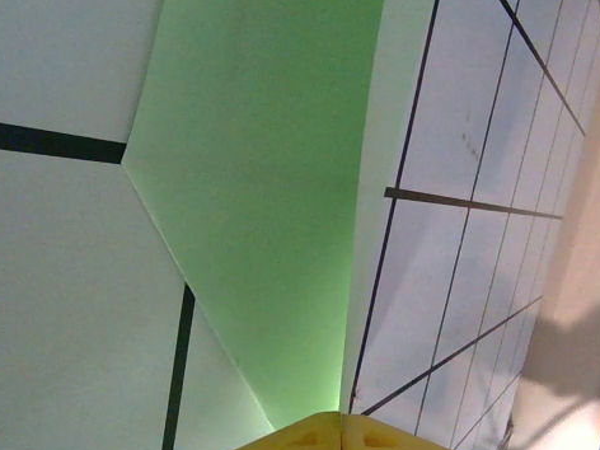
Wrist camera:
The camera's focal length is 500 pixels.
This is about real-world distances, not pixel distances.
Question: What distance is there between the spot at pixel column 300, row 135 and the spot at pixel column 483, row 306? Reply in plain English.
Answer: The 3D distance between the spot at pixel column 300, row 135 and the spot at pixel column 483, row 306 comes to 11.0 inches.

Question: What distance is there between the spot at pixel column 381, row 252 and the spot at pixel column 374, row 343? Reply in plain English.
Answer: The 3D distance between the spot at pixel column 381, row 252 and the spot at pixel column 374, row 343 comes to 1.7 inches.

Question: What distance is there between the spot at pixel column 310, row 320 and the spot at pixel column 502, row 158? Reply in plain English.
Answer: The 3D distance between the spot at pixel column 310, row 320 and the spot at pixel column 502, row 158 comes to 8.5 inches.

